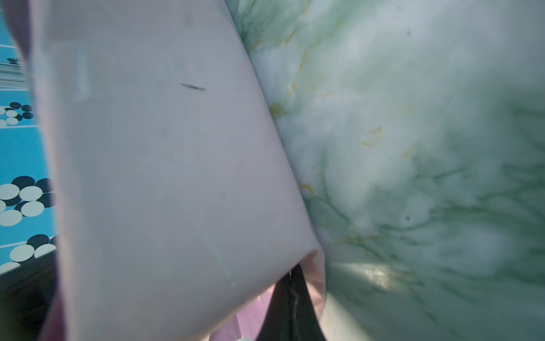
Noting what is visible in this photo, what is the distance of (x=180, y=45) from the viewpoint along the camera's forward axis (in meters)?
0.07

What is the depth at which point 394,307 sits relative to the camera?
6.9 cm

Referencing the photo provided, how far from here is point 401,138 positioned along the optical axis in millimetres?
60

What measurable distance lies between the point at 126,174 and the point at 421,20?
0.09 meters

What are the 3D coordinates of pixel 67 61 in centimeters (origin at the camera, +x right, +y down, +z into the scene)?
(-5.8, -2.5, 4.9)

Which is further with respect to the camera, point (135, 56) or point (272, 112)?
point (272, 112)

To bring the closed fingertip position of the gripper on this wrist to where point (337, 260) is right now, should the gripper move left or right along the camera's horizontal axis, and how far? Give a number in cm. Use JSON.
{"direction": "right", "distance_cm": 2.3}

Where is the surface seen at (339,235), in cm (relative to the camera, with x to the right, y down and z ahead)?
(2.2, 2.8, 8.2)

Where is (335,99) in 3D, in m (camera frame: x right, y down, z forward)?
(0.019, -0.025, 0.075)

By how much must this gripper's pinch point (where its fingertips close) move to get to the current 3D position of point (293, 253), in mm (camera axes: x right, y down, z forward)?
(3, -20, -24)

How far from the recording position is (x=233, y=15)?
0.12 m

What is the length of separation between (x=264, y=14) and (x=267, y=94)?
0.04 metres

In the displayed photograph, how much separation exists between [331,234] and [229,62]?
0.09 meters

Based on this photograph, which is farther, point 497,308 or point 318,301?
point 318,301

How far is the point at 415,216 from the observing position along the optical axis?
0.197ft

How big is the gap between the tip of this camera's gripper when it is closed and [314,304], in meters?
0.02

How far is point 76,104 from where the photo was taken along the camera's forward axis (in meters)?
0.05

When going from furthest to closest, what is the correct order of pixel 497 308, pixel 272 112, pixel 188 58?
1. pixel 272 112
2. pixel 188 58
3. pixel 497 308

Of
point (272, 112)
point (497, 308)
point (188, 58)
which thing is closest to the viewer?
point (497, 308)

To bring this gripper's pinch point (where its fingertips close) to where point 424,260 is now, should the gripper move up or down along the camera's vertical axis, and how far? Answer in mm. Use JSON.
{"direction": "up", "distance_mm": 23}

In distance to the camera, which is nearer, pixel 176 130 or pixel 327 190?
pixel 176 130

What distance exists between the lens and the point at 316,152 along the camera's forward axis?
8.6 centimetres

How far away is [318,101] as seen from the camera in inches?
3.22

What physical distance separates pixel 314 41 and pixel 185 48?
0.05 m

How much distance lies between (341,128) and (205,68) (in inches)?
2.36

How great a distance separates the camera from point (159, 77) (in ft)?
0.21

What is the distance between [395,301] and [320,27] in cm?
10.2
